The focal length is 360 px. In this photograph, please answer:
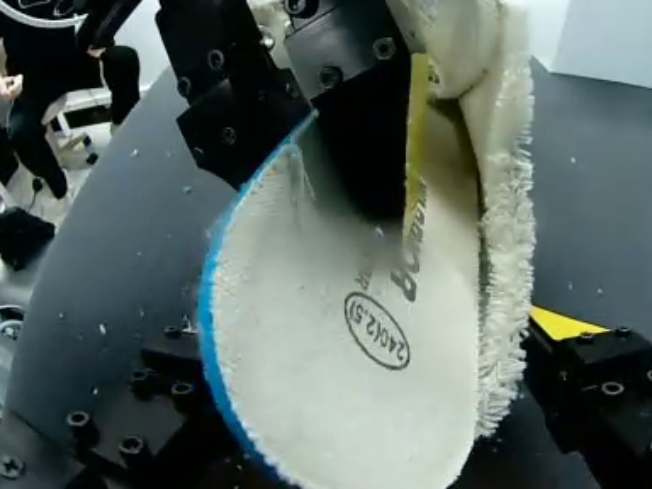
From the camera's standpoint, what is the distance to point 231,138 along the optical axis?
7.7cm

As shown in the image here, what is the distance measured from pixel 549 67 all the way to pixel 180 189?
327 millimetres

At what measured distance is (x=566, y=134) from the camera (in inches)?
7.77

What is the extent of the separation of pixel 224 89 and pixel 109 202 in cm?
15.4

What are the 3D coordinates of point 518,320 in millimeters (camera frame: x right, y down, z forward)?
(46, 20, 79)

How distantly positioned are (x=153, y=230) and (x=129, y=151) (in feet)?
0.27

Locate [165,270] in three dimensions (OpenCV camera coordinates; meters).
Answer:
(-0.074, 0.014, 0.153)

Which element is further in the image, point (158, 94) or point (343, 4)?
point (158, 94)

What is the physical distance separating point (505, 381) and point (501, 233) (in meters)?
0.04

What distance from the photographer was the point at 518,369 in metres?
0.07

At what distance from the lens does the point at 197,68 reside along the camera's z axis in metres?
0.07

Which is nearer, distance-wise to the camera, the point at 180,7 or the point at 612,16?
the point at 180,7

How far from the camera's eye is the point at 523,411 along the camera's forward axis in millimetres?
103

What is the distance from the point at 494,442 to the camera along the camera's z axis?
0.10 meters

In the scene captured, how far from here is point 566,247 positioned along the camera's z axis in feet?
0.47

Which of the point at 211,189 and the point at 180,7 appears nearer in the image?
the point at 180,7

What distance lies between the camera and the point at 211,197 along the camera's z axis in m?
0.18

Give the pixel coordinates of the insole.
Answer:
(348, 343)
